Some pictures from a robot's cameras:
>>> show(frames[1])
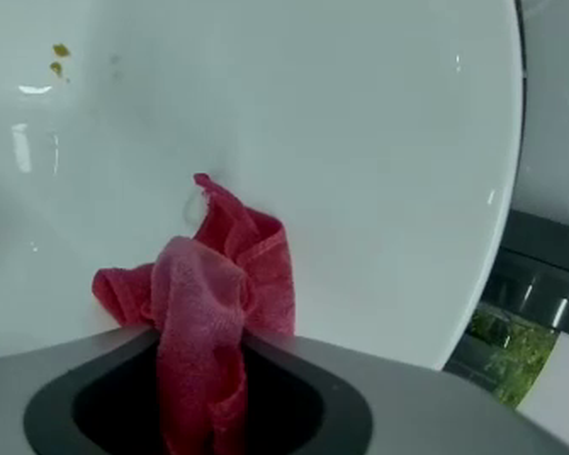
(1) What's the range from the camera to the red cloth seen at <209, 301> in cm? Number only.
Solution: 9.3
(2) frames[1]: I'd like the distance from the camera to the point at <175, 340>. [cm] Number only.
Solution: 8.2
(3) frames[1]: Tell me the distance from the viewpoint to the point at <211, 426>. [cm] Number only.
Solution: 7.8
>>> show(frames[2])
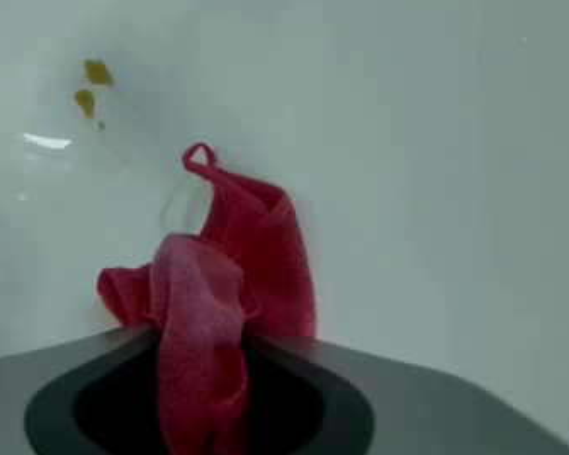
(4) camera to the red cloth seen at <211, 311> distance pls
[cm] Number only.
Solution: 8.7
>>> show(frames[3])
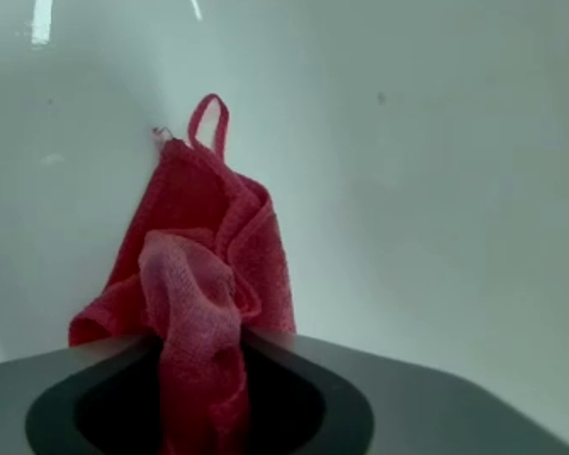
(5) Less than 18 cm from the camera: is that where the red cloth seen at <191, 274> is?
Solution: Yep.
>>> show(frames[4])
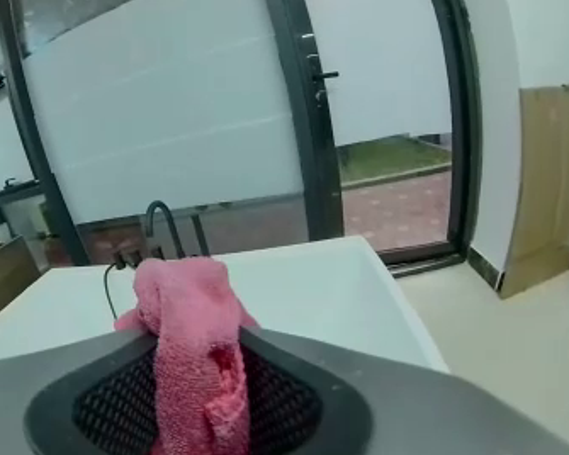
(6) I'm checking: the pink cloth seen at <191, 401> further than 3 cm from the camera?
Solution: Yep.
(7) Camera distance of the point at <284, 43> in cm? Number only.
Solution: 98.4
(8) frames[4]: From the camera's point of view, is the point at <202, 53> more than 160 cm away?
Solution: Nope.
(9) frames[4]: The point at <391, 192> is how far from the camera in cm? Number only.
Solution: 141.2
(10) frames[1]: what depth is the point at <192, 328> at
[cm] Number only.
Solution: 8.5
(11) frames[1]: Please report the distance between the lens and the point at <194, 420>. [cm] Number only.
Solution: 7.6
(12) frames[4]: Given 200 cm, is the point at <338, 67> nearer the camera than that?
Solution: Yep.
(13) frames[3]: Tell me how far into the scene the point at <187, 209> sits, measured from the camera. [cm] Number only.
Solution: 11.0
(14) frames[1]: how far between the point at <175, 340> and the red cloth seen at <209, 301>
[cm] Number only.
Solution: 1.9
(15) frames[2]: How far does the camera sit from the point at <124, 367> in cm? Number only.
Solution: 6.3
